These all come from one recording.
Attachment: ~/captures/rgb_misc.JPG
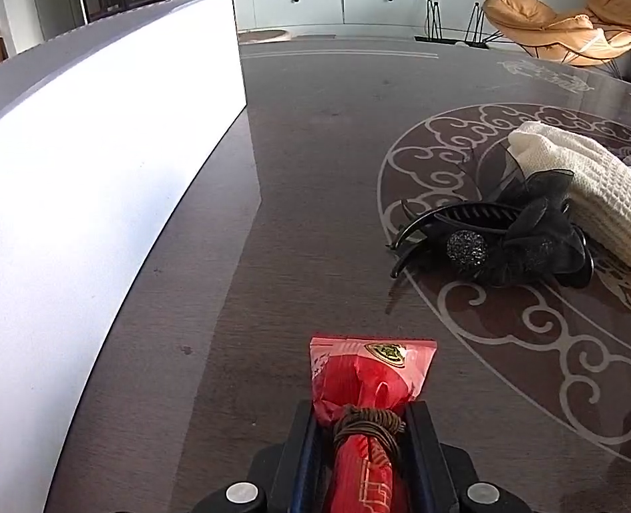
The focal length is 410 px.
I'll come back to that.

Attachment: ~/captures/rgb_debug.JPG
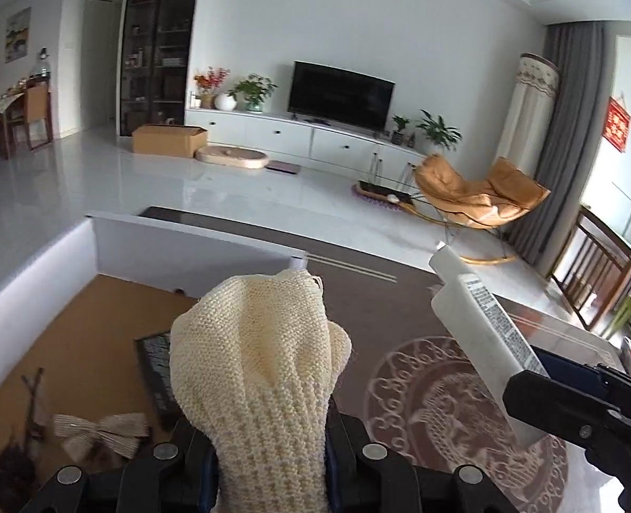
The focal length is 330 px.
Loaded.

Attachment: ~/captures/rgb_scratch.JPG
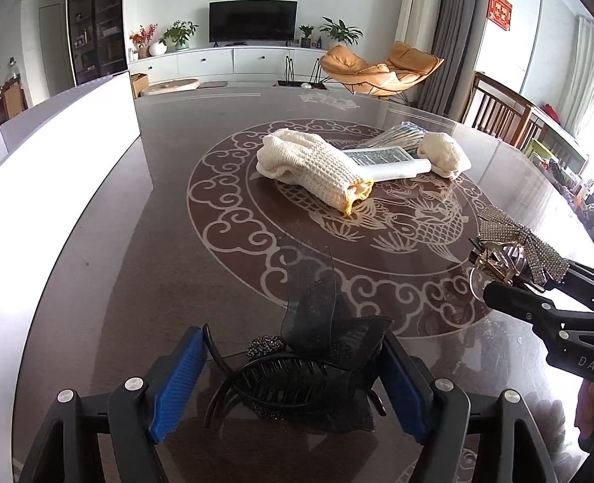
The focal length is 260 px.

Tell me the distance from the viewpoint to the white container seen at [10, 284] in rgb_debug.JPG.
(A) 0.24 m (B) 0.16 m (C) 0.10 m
A

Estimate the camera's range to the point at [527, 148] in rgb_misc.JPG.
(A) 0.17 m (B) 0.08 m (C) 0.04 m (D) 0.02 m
A

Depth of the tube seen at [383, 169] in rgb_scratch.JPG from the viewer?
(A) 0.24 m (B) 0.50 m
A

